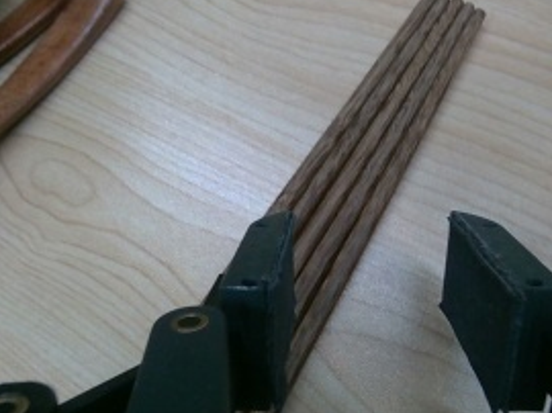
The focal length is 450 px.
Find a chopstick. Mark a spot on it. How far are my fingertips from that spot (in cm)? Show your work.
Where the fingertips would meet: pixel (366, 244), depth ~ 11.2 cm
Chopstick: pixel (338, 193), depth ~ 13.1 cm
Forward = object depth - fingertip depth = 13.1 - 11.2 = 1.9 cm
Right of the fingertips ~ -0.7 cm
Down from the fingertips ~ -1.4 cm
Total distance = sqrt(forward**2 + right**2 + down**2) = sqrt(1.9**2 + (-0.7)**2 + (-1.4)**2) = 2.5 cm
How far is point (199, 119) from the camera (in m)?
0.147
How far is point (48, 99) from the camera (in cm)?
15.3
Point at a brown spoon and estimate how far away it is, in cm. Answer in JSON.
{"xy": [19, 29], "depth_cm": 15.8}
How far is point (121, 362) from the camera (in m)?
0.119
